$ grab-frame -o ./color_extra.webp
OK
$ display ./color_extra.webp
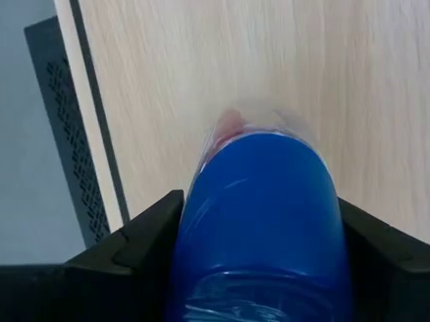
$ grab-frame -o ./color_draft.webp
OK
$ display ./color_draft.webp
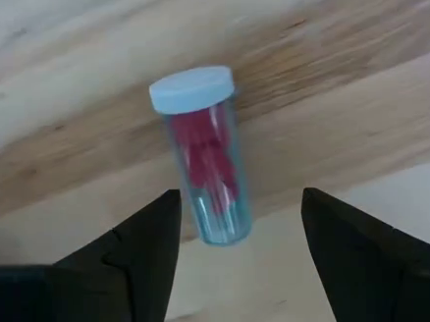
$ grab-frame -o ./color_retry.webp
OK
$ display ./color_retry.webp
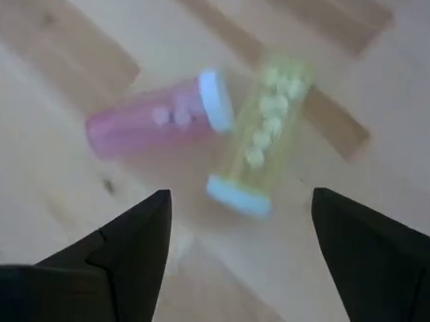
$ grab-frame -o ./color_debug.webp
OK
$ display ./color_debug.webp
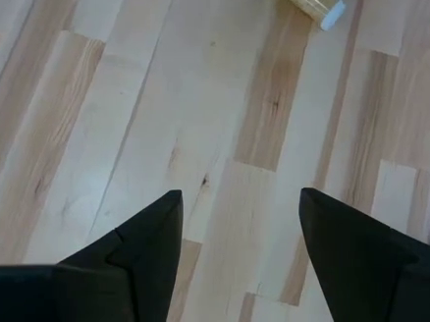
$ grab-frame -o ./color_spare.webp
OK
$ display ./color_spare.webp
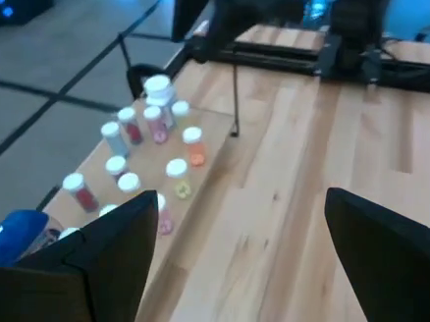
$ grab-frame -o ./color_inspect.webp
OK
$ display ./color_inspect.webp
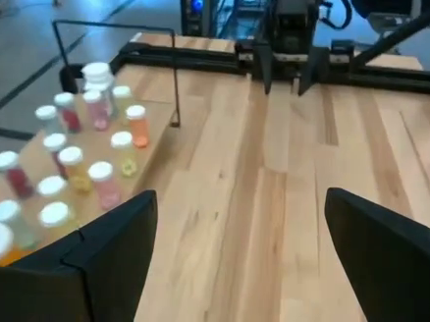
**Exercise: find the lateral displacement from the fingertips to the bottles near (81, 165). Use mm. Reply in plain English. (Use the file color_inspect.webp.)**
Maybe 170 millimetres to the left.

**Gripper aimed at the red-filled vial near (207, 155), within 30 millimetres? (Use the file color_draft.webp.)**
yep

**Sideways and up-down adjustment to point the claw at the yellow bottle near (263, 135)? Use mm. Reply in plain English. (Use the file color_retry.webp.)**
I'd say 12 millimetres to the right and 13 millimetres up.

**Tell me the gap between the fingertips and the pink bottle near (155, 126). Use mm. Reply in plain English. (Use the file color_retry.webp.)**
Around 64 millimetres, I'd say.

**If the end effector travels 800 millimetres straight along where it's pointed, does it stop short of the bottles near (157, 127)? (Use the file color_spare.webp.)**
nope

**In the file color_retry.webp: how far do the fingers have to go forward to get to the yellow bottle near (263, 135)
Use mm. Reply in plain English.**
About 38 millimetres, forward only.

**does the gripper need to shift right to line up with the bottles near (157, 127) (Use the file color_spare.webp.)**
nope

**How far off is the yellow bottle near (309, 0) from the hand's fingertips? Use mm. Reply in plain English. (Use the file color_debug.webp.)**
The gap is 266 millimetres.

